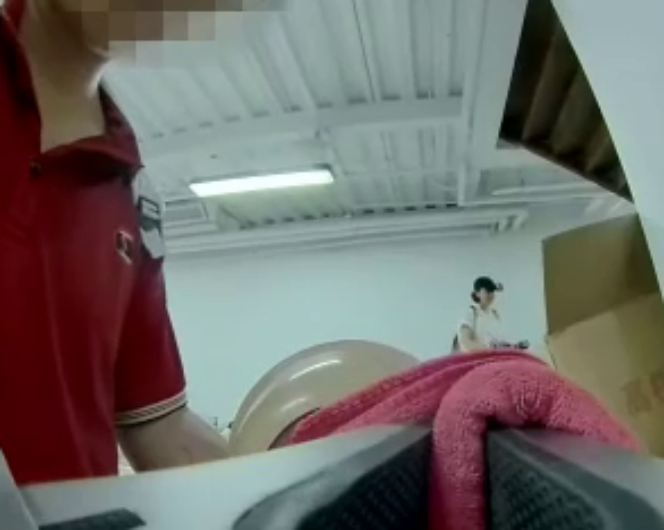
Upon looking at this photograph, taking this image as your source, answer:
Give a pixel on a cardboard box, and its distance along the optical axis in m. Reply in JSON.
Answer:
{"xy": [603, 309], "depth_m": 0.688}

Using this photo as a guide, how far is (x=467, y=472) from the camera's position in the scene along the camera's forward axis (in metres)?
0.091

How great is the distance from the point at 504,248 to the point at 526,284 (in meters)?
0.481

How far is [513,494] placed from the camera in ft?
0.247

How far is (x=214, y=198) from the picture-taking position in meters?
3.715

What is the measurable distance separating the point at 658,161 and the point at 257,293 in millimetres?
3787

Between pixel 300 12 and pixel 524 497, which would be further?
pixel 300 12

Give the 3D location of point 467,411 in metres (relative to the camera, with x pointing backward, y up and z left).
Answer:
(-0.094, -0.045, -0.039)

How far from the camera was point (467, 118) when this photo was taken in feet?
6.822

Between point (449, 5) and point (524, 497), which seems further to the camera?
point (449, 5)

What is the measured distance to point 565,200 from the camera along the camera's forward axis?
2974 mm

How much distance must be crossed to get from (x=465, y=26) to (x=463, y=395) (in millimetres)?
2234

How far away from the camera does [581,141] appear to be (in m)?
1.937

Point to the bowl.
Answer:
[307,381]

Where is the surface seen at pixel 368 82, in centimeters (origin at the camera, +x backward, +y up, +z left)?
(-222.2, 126.0, -18.8)

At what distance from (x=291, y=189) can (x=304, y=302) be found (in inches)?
46.43

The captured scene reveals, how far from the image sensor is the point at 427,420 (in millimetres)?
100

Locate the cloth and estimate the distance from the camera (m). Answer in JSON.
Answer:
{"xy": [470, 408], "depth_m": 0.094}

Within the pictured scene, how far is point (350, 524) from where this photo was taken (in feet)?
0.235
